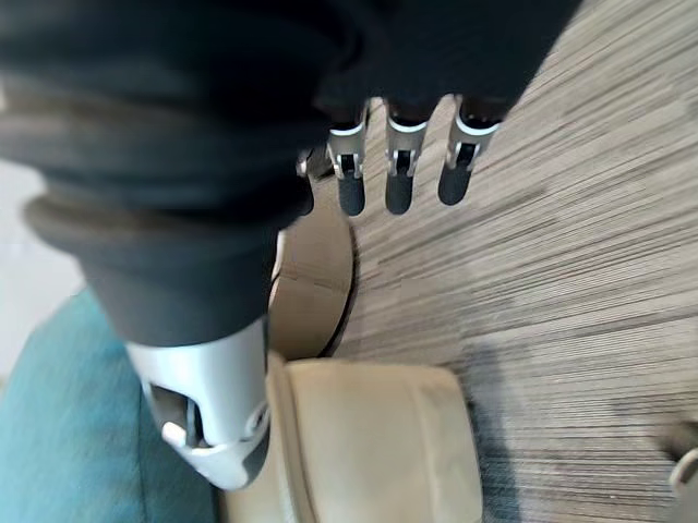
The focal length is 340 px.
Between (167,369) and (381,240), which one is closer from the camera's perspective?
(167,369)

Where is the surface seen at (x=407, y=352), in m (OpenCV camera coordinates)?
(0.160, 0.163, 0.744)

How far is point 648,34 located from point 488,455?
0.781 meters

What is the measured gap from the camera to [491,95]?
61 millimetres

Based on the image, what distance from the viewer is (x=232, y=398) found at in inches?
2.39

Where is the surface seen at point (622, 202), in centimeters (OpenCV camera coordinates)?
(46.2, -12.0, 55.2)

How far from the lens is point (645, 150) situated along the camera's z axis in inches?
21.58

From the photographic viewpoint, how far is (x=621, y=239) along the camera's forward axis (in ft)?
1.772

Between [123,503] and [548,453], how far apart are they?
57.6 centimetres

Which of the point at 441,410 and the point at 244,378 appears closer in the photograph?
the point at 244,378

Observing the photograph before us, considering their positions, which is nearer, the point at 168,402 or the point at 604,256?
the point at 168,402

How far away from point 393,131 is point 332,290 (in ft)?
2.414

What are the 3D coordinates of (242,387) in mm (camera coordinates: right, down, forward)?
(-16, 20, 61)

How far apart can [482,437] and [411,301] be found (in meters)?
0.293

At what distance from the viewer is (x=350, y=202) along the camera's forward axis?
0.172 metres

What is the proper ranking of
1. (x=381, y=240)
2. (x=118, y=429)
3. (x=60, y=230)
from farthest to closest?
(x=381, y=240) > (x=118, y=429) > (x=60, y=230)

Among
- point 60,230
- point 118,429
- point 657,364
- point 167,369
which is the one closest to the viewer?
point 60,230

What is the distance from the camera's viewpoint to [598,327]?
0.532m

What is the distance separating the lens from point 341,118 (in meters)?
0.094

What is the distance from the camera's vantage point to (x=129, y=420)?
0.243m

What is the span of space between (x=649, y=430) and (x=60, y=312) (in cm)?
69.1

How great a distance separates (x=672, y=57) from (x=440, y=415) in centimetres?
69.6

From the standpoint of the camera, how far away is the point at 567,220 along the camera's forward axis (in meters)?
0.600
